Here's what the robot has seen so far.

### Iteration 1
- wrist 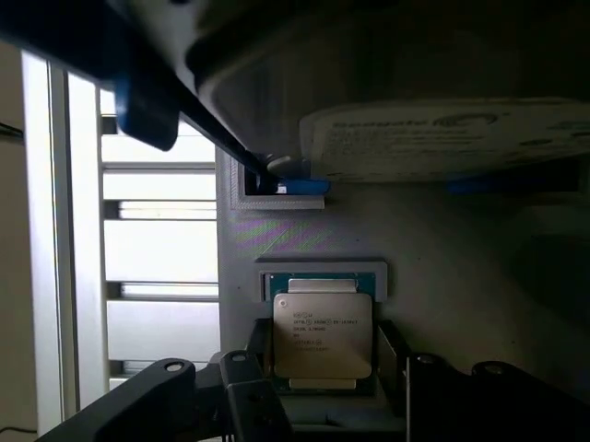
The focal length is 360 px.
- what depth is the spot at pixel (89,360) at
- 17.5 cm.

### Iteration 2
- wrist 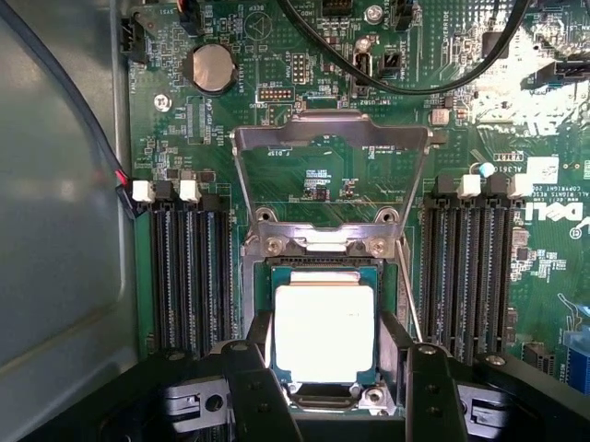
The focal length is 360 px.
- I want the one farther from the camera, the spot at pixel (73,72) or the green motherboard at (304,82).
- Probably the green motherboard at (304,82).
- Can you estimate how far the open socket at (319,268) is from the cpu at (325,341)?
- Estimated: 3.1 cm.
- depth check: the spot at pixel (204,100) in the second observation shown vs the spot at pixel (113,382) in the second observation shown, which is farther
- That's the spot at pixel (204,100) in the second observation shown.

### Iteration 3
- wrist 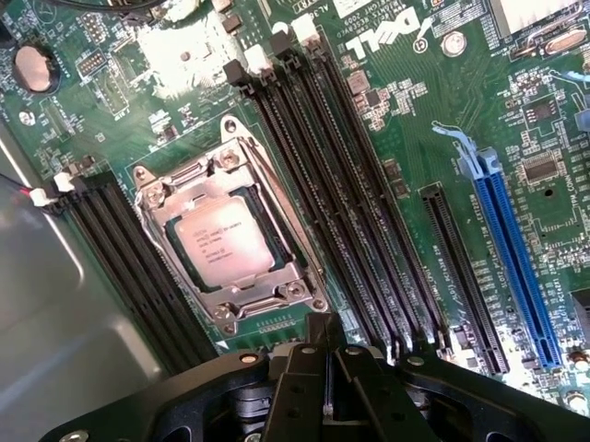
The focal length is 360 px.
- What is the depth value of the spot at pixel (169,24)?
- The camera is 15.5 cm from the spot at pixel (169,24).
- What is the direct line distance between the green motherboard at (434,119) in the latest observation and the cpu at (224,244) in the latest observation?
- 10.8 cm

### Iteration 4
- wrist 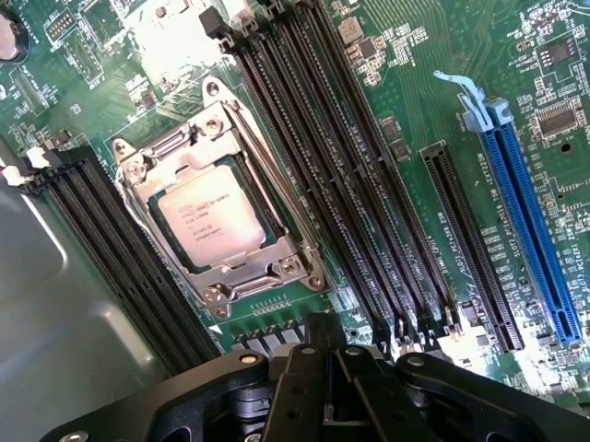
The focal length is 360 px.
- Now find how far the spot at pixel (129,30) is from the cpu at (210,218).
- The distance is about 8.5 cm.
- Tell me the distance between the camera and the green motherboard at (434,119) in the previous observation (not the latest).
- About 14.1 cm.
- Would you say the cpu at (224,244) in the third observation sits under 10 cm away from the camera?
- No
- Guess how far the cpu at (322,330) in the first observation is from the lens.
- Approximately 14.8 cm.
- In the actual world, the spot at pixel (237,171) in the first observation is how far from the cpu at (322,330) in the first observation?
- About 7.3 cm.
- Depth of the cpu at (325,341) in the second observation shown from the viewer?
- It's 14.4 cm away.
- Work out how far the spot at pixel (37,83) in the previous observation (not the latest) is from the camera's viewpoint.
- The depth is 17.7 cm.
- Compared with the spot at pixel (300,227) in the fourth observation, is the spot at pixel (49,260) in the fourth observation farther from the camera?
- Yes
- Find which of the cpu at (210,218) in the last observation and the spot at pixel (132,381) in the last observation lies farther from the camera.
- Probably the spot at pixel (132,381) in the last observation.
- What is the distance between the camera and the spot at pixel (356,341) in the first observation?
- Approximately 14.7 cm.
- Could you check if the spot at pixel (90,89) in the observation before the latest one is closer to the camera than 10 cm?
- No
